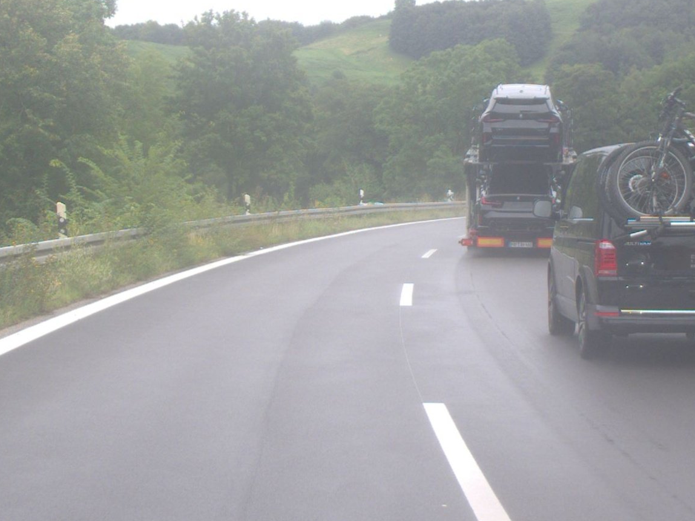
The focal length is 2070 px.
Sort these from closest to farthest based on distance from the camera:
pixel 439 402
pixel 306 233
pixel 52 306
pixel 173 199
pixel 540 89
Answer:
pixel 439 402 → pixel 52 306 → pixel 173 199 → pixel 540 89 → pixel 306 233

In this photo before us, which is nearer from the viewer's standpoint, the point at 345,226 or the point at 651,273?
the point at 651,273

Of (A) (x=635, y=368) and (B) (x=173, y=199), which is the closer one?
(A) (x=635, y=368)

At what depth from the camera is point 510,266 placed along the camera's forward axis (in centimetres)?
4409

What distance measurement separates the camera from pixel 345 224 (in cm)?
6415

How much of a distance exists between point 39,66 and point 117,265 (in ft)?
88.8

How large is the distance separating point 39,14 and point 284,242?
12.6m

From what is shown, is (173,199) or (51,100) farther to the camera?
(51,100)

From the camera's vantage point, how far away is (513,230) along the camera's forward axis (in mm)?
43957

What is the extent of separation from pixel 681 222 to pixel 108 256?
12652 mm

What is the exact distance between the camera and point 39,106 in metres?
55.4

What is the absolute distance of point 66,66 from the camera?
55.0m

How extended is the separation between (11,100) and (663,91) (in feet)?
134

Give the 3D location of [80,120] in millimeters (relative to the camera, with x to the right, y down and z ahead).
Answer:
(-7120, -3716, 55042)

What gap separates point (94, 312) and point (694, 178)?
28.7 feet

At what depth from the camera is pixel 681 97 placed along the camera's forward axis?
16.4 metres

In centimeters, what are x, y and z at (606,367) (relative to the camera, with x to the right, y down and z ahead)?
(209, 86, 1683)

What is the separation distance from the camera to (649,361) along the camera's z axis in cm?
1682

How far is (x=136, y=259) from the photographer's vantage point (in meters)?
29.4

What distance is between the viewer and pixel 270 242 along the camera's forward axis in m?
46.7

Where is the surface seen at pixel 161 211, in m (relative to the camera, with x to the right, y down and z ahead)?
(-3.35, -0.87, 37.36)

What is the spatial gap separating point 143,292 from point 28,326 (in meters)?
6.39

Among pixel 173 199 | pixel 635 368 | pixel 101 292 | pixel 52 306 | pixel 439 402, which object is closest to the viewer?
pixel 439 402
